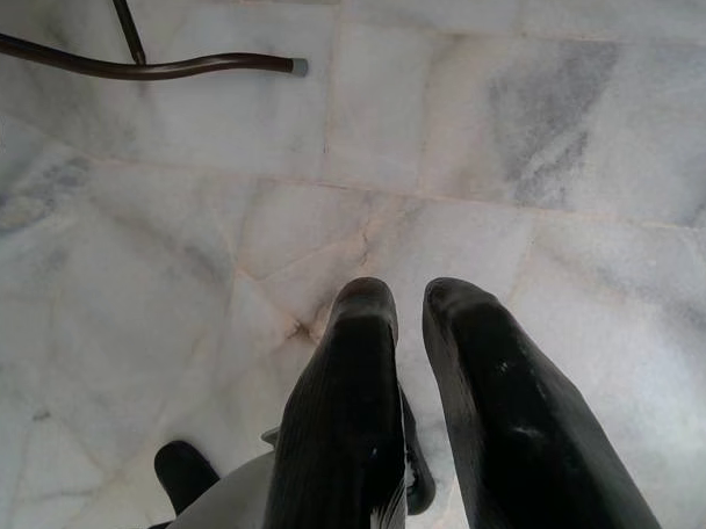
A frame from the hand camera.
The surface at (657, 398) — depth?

roughly 59.0 cm

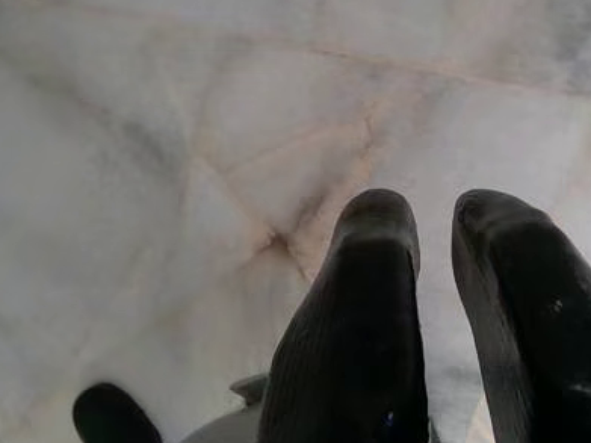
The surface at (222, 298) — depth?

roughly 70.6 cm

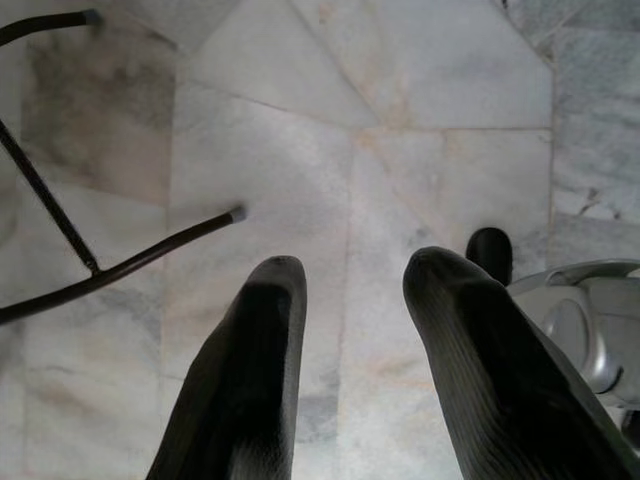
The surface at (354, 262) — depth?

roughly 69.9 cm

